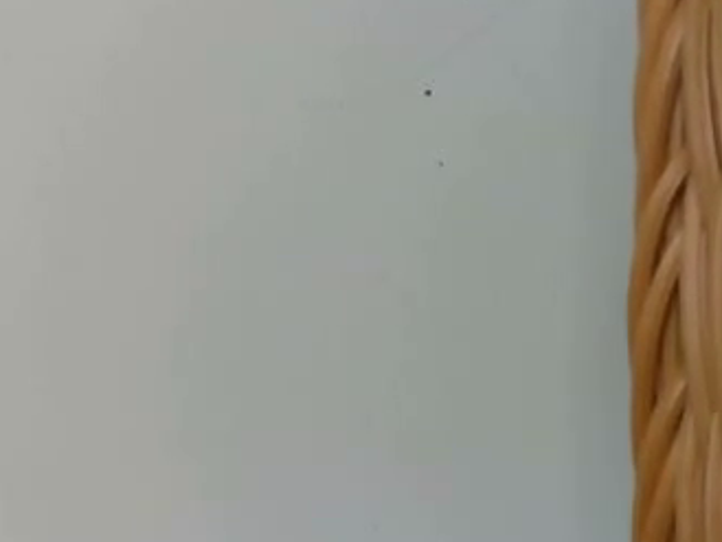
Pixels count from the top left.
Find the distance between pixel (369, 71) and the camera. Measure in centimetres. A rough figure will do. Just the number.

31

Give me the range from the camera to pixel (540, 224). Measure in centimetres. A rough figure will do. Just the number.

33

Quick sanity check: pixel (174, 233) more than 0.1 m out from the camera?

Yep.

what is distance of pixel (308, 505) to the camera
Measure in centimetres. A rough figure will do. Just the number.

29

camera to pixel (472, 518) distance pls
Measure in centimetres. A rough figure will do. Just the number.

31

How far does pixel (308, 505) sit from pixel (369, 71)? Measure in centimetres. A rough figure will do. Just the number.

10

